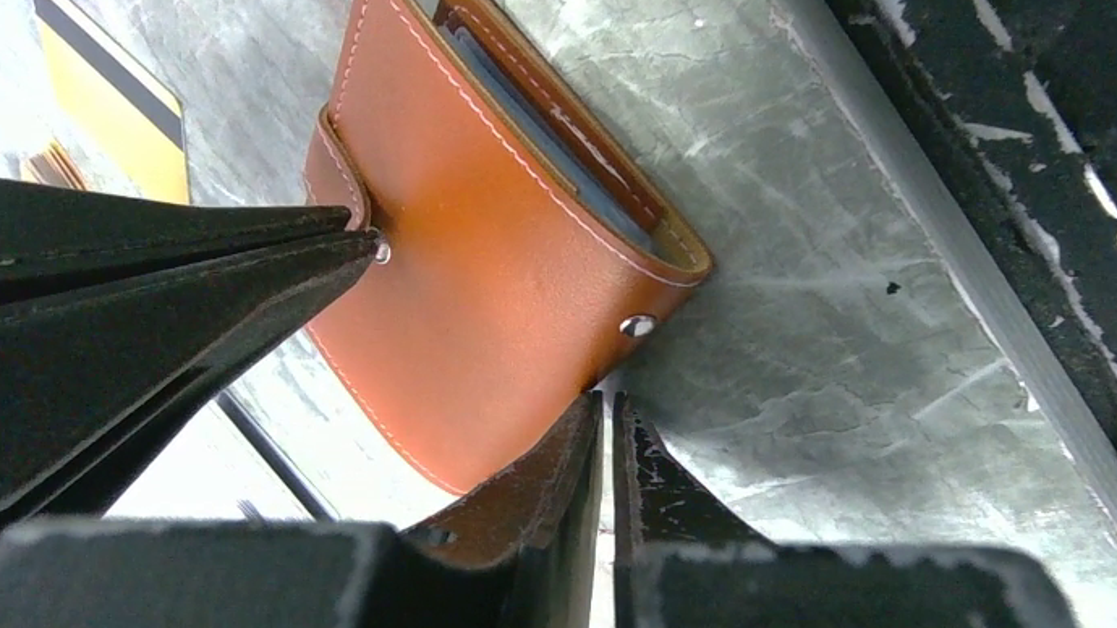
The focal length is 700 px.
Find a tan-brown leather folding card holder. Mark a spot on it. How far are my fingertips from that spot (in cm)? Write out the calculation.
Where the fingertips would meet: at (608, 408), depth ≈ 14.9 cm
Tan-brown leather folding card holder: at (546, 258), depth ≈ 12.5 cm
Ahead = object depth - fingertip depth = 12.5 - 14.9 = -2.4 cm
Right of the fingertips ≈ -1.0 cm
Down from the fingertips ≈ -3.0 cm
Total distance = √(ahead² + right² + down²) = √((-2.4)² + (-1.0)² + (-3.0)²) = 4.0 cm
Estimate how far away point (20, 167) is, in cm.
32.2
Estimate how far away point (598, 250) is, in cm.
11.9
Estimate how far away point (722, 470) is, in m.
0.144
